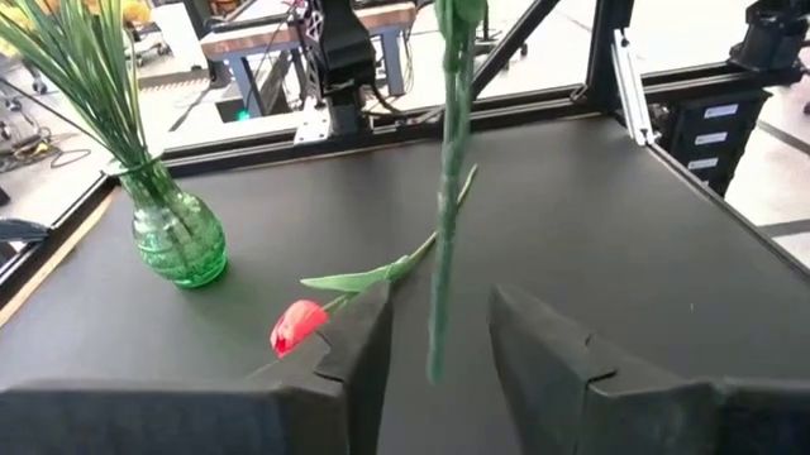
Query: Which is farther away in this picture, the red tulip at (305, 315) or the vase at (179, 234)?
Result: the vase
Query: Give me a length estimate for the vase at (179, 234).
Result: ~12.6 cm
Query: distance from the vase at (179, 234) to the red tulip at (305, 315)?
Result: ~15.5 cm
